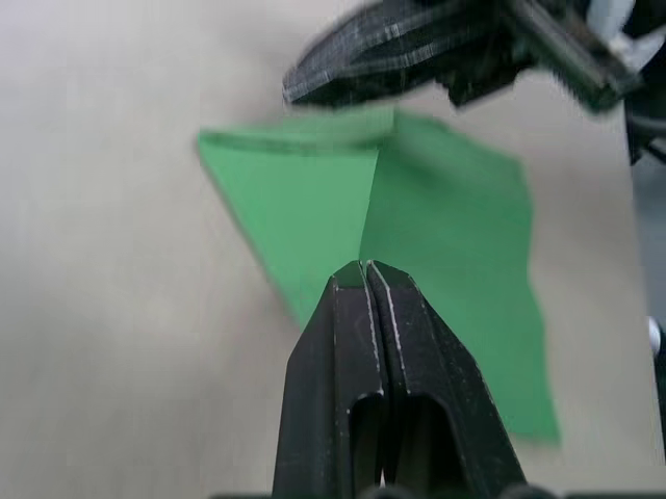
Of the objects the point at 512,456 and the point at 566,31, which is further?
the point at 566,31

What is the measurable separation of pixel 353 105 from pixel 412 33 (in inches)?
1.12

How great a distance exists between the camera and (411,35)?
122 millimetres

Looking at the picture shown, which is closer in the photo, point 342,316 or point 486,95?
point 342,316

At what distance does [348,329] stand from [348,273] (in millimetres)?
18

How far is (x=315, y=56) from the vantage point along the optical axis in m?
0.132

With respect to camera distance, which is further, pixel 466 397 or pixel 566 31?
pixel 566 31

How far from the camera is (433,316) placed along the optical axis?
71mm

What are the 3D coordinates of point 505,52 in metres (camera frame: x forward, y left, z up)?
(0.135, -0.057, 0.066)

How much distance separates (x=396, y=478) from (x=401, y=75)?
110 millimetres

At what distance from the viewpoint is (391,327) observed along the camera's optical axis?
6.6 centimetres

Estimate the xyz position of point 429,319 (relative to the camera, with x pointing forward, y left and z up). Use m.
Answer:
(0.069, -0.016, -0.012)

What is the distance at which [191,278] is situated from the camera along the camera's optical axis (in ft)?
0.407

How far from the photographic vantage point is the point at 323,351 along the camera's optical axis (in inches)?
2.50

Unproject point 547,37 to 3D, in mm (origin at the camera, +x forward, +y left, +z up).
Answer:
(122, -65, 64)

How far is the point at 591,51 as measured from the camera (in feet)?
0.397

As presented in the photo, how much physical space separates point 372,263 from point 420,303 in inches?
0.62

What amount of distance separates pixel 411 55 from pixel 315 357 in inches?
3.92

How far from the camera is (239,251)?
0.432 ft

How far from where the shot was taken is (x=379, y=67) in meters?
0.122
